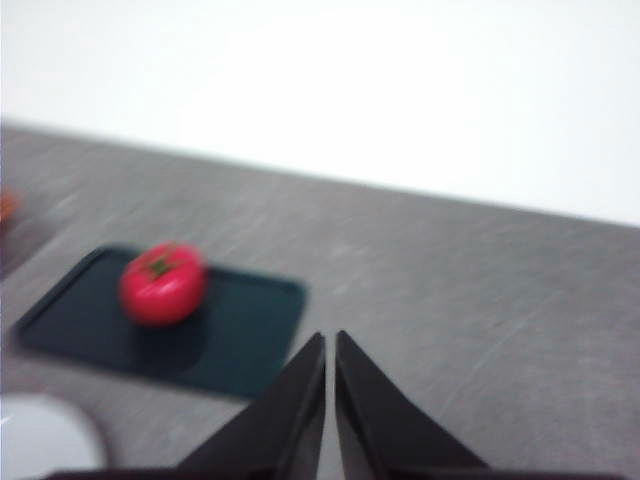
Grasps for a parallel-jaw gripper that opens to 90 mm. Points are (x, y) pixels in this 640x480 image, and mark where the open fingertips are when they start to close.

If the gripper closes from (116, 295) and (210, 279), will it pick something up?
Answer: Yes

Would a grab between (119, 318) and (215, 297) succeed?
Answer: No

